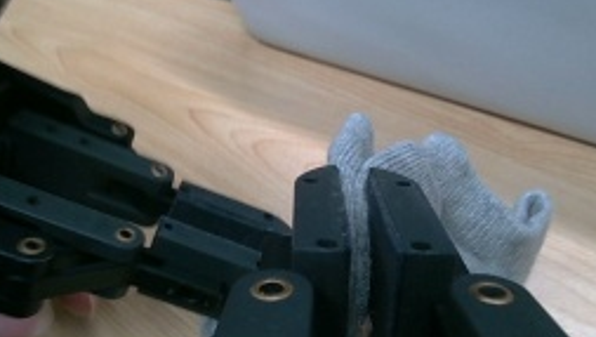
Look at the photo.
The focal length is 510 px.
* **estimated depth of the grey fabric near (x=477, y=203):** 12.9 cm.
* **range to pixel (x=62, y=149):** 15.5 cm.
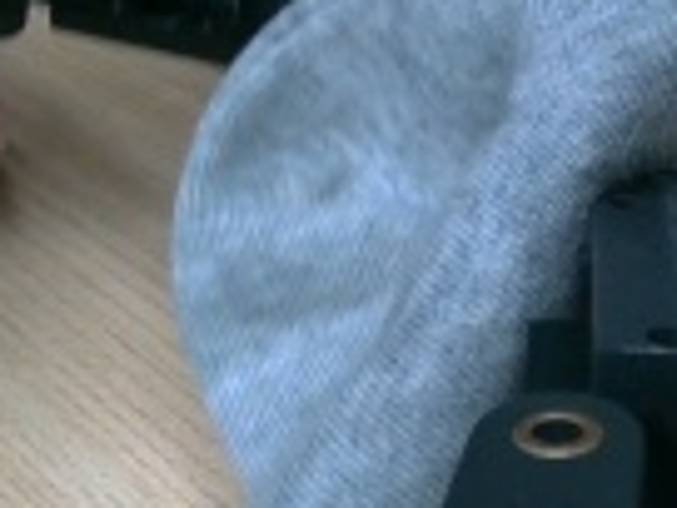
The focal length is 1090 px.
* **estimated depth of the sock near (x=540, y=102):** 8.4 cm.
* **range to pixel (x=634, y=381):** 7.0 cm.
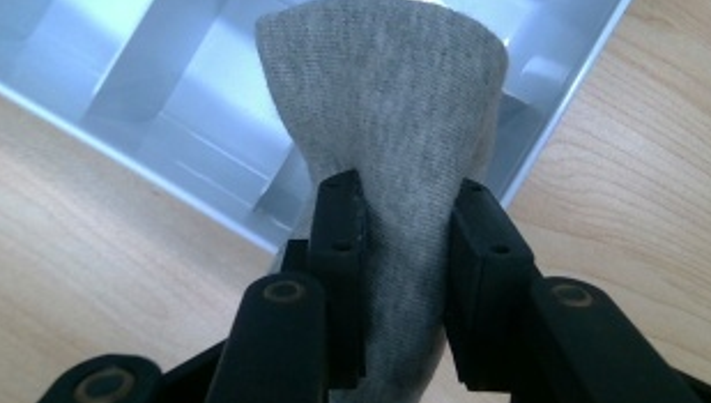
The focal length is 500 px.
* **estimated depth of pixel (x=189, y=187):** 14.3 cm.
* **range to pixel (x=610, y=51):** 22.0 cm.
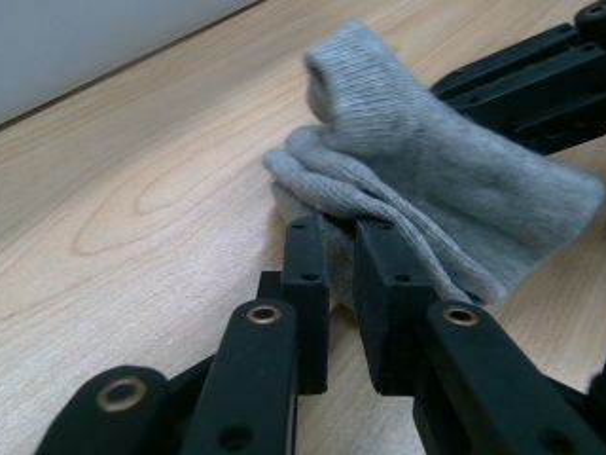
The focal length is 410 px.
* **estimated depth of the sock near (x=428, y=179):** 9.6 cm.
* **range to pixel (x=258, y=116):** 16.5 cm.
